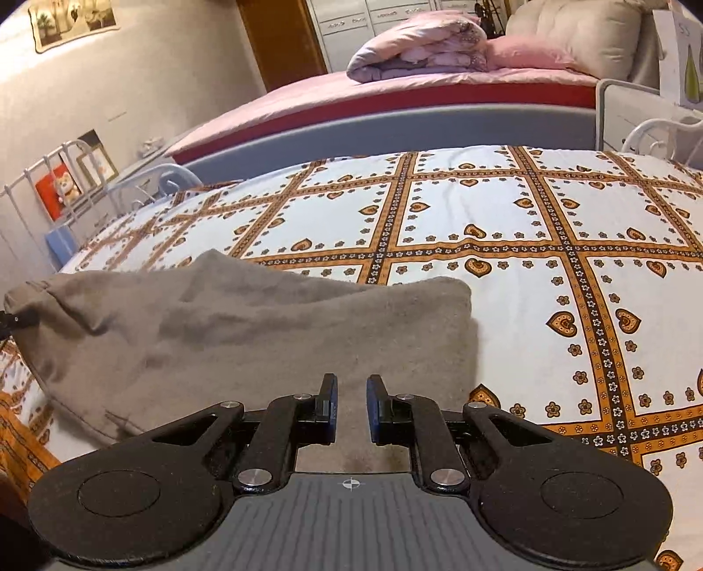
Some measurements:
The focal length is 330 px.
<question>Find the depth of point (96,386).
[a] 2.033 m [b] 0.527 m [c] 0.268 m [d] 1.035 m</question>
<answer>[c] 0.268 m</answer>
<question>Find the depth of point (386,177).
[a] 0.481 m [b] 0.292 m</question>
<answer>[a] 0.481 m</answer>
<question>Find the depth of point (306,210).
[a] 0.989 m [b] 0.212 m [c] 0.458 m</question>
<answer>[c] 0.458 m</answer>
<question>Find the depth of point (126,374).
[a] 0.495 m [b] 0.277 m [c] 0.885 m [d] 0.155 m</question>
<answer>[b] 0.277 m</answer>
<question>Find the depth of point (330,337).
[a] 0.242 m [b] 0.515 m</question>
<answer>[a] 0.242 m</answer>
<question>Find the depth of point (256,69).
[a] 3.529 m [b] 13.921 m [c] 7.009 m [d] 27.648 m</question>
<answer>[a] 3.529 m</answer>
